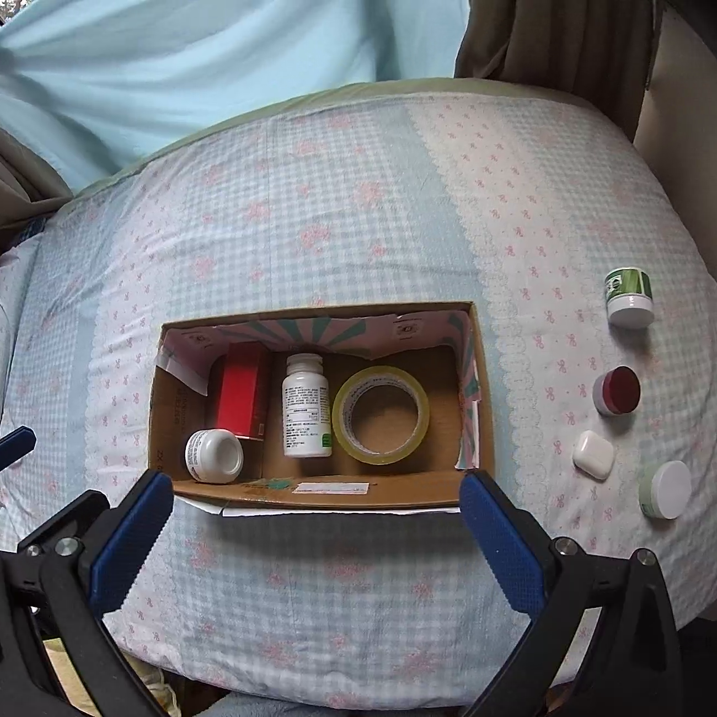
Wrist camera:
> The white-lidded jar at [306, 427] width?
Approx. 0.048 m
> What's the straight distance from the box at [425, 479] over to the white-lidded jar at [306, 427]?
Approx. 0.127 m
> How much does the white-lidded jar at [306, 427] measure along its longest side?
Approx. 0.107 m
